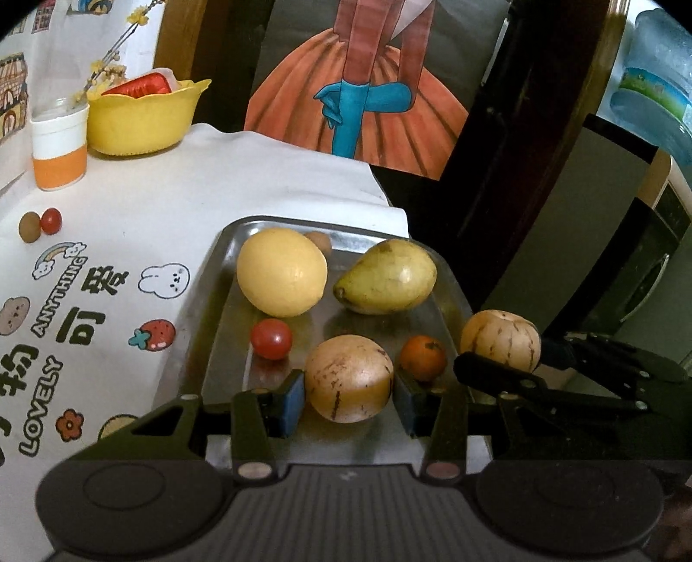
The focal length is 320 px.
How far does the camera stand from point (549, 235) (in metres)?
0.661

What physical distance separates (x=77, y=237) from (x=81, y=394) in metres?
0.168

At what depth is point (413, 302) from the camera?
0.220 meters

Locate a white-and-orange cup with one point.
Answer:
(59, 146)

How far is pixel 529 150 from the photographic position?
711 mm

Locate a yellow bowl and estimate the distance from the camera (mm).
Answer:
[142,121], 295 mm

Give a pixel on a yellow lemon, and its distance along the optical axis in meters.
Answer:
[281,276], 0.182 meters

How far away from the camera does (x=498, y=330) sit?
6.43 inches

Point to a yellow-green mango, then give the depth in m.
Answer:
[387,276], 0.207 m

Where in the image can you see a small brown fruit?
(320,240)

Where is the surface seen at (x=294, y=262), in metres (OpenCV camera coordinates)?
(-0.032, -0.022, 0.187)

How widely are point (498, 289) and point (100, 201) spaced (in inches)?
35.77

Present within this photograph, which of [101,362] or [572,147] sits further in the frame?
[572,147]

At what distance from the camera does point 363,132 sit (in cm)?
77.6

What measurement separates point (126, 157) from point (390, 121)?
0.663m

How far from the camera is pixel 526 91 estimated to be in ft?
2.273

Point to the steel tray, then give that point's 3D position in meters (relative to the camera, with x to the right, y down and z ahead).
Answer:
(207, 328), at (-0.086, 0.018, 0.182)

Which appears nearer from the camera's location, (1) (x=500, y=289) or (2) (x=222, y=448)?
(2) (x=222, y=448)

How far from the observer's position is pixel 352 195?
414mm

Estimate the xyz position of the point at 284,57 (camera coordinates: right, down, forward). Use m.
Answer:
(-0.152, -0.576, 0.590)

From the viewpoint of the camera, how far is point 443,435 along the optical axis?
7.5cm

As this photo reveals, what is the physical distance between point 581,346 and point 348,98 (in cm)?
77.6

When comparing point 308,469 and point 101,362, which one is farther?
point 101,362
